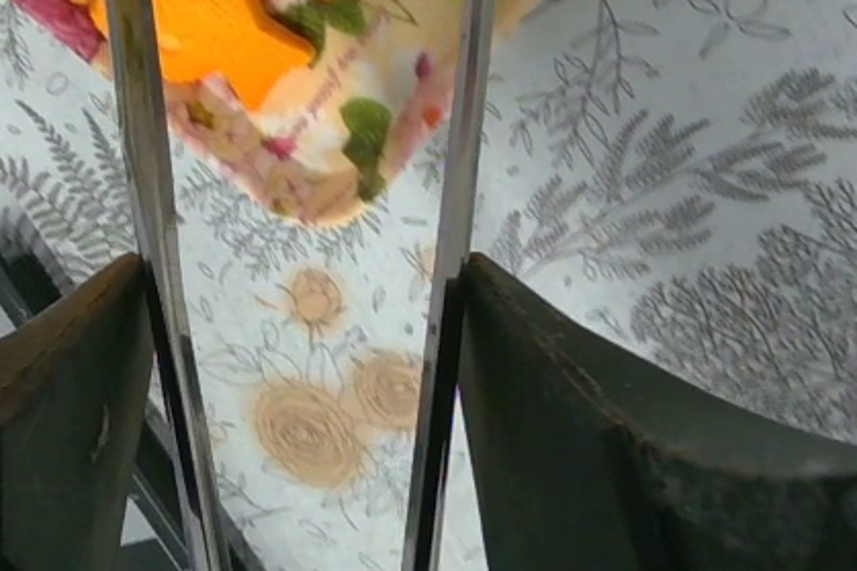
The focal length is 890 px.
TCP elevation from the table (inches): 3.9
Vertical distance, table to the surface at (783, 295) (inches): 0.0
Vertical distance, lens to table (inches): 8.5
